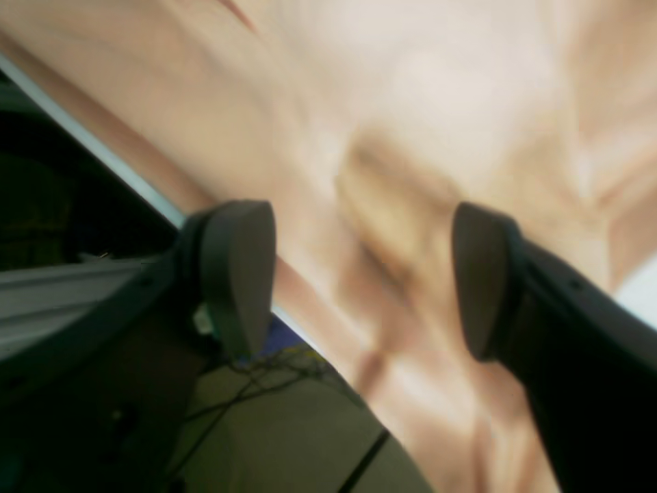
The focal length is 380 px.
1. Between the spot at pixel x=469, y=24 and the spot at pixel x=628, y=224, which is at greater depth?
spot at pixel x=469, y=24
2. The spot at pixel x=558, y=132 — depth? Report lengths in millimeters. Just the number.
127
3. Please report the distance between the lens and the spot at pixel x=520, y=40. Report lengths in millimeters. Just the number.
138
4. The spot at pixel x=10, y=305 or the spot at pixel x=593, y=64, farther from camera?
spot at pixel x=10, y=305
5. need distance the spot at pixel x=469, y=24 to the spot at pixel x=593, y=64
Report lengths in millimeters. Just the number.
49
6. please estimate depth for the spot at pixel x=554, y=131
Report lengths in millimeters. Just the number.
127
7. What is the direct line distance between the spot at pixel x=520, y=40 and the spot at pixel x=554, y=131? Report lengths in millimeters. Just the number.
40
